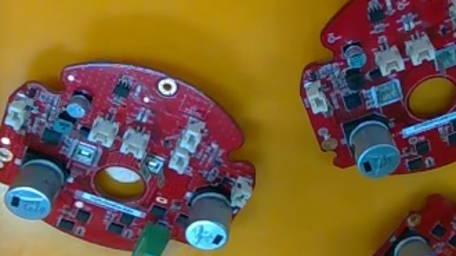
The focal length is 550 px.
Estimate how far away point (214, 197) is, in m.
0.203
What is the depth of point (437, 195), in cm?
22.8
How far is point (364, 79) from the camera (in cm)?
19.0
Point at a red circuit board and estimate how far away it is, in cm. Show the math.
Pixel: (32, 118)
Endpoints: (4, 117), (248, 198)
Size in the image = sqrt((248 - 4)**2 + (198 - 117)**2) = 257 px
True size ~ 8.7 cm
Depth = focal length * true size / size in the image = 550 * 8.7 / 257 = 18.6 cm
